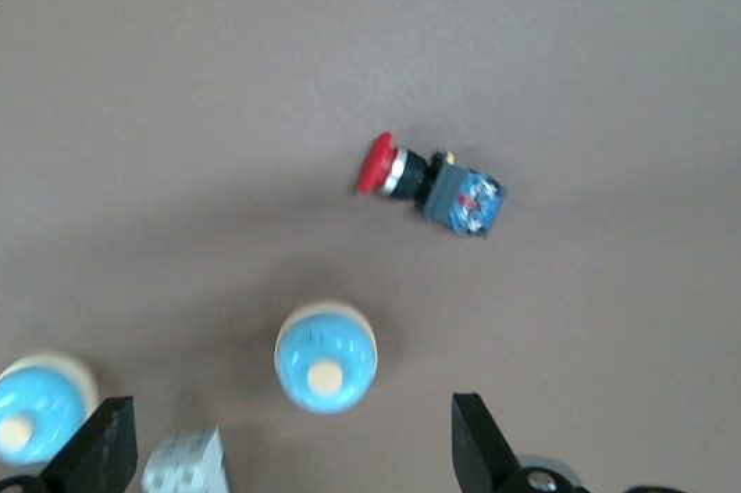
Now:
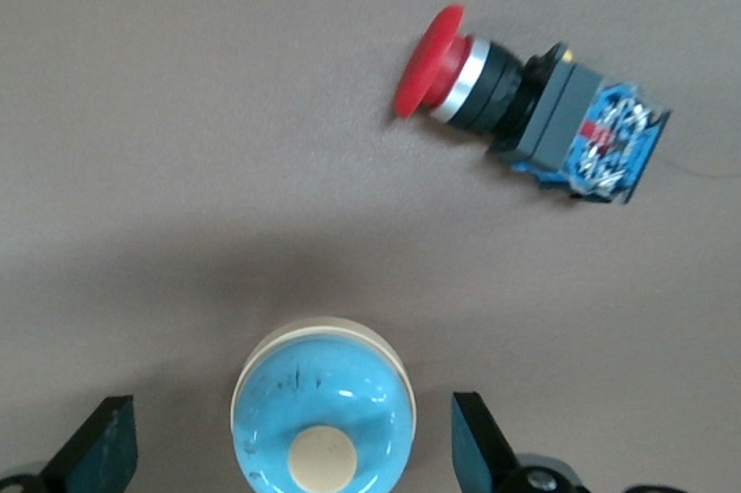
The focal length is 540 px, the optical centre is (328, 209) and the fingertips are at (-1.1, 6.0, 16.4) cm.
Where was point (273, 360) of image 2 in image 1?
[298, 327]
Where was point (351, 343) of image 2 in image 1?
[340, 317]
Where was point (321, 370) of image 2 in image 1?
[323, 332]
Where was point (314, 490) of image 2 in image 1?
[321, 394]
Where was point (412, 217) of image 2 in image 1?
[371, 244]
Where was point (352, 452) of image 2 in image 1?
[340, 375]
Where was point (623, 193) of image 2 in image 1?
[484, 232]
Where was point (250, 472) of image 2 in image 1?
[287, 385]
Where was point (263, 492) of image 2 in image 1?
[294, 397]
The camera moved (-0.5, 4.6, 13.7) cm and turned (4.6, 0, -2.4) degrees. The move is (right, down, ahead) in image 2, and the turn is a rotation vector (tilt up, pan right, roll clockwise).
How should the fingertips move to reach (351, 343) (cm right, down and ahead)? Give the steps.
Match in image 1: (340, 317)
Lens distortion: small, but there's too little parallax to triangulate reliably
Depth ~ 17.1 cm
Right of the camera = (x - centre x) * depth / focal length = (351 - 328) * 17.1 / 540 = 0.7 cm
Down from the camera = (y - centre y) * depth / focal length = (343 - 209) * 17.1 / 540 = 4.2 cm
From the fingertips = (right, down, depth) - fingertips = (0.7, 4.2, 17.1) - (-1.1, 6.0, 16.4) = (1.8, -1.8, 0.7) cm
Between the fingers? maybe
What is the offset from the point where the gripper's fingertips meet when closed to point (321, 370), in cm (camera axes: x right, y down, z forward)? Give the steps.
Match in image 1: (323, 332)
Lens distortion: small
Corrected for the turn = (323, 332) rotated by (-4.6, 0, 2.4) degrees = (317, 378)
Shift in y = 378 - 370 = 8 px, too small to triangulate
Depth ~ 16.2 cm
Right of the camera = (x - centre x) * depth / focal length = (321 - 328) * 16.2 / 540 = -0.2 cm
Down from the camera = (y - centre y) * depth / focal length = (370 - 209) * 16.2 / 540 = 4.8 cm
From the fingertips = (right, down, depth) - fingertips = (-0.2, 4.8, 16.2) - (-1.1, 6.0, 16.4) = (0.9, -1.2, -0.2) cm
Between the fingers? maybe
